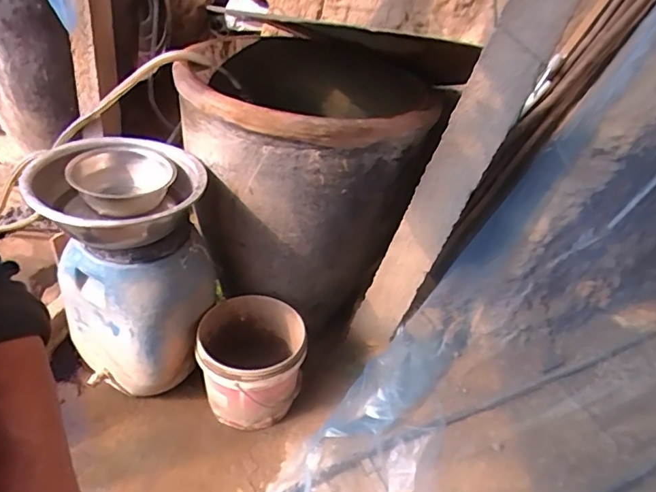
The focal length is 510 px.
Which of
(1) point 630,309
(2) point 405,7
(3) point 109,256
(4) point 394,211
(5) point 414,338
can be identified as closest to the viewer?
(3) point 109,256

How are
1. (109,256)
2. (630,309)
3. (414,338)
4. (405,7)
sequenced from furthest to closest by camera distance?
(405,7)
(630,309)
(414,338)
(109,256)

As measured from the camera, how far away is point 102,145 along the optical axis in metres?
1.495

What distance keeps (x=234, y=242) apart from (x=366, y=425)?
2.188 ft

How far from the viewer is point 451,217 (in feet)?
4.637

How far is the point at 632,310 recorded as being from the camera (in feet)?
6.000

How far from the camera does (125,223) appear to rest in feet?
4.009

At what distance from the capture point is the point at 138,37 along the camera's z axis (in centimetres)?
239.9

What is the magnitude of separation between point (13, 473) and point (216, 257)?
1.370 m

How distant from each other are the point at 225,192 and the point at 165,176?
7.52 inches

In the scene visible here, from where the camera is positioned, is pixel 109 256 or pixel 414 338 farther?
pixel 414 338

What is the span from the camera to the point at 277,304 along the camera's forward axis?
1.604 metres

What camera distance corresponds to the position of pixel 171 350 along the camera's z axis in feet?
4.676

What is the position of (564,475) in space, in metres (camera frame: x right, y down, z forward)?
(0.645, 0.626, 1.392)

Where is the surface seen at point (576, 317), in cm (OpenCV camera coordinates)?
(90.8, 26.1, 186.4)

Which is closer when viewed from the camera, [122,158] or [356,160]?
[356,160]

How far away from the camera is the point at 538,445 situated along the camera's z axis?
145.5 cm

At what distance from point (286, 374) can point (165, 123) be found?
1.521 m

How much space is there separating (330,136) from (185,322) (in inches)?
25.30

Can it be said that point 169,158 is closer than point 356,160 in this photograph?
No

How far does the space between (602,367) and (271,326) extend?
3.617ft

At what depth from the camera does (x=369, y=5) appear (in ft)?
7.657

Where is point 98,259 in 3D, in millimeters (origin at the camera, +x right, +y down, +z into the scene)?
(-592, 35, 1313)
